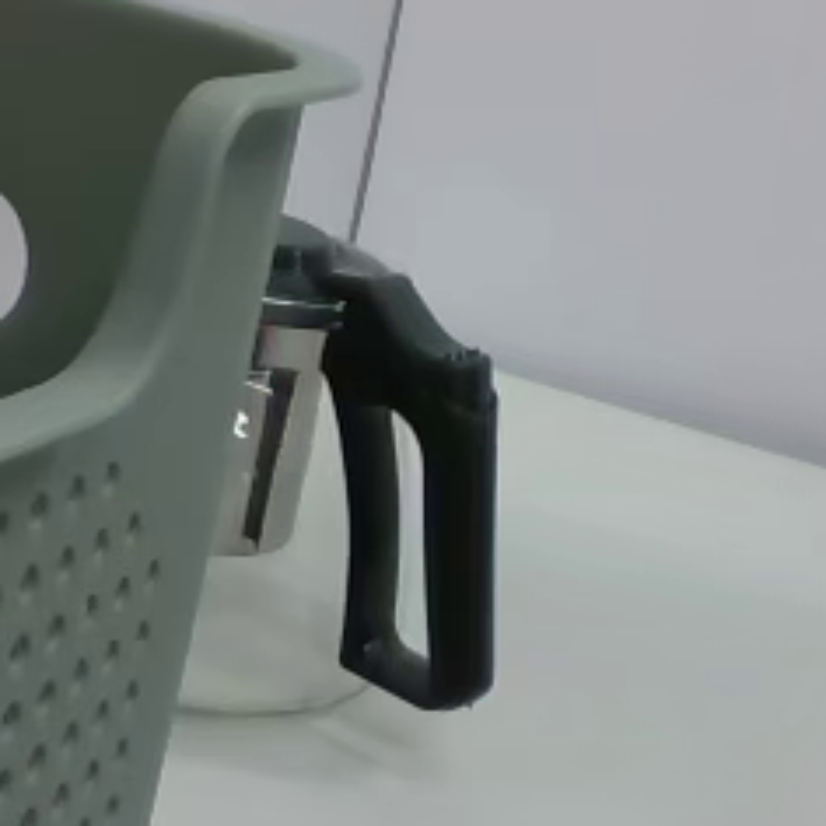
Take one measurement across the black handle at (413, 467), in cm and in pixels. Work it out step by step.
Real size ~ 11.1 cm
Endpoints: (400, 276), (431, 709)
Size in pixels = sqrt((431 - 400)**2 + (709 - 276)**2) = 434 px
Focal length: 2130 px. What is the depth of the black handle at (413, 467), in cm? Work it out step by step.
Depth = focal length * real size / size in pixels = 2130 * 11.1 / 434 = 54.5 cm
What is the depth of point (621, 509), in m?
0.818
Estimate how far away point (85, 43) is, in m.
0.363
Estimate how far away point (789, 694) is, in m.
0.663
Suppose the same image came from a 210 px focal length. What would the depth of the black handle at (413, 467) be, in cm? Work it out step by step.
Depth = focal length * real size / size in pixels = 210 * 11.1 / 434 = 5.4 cm
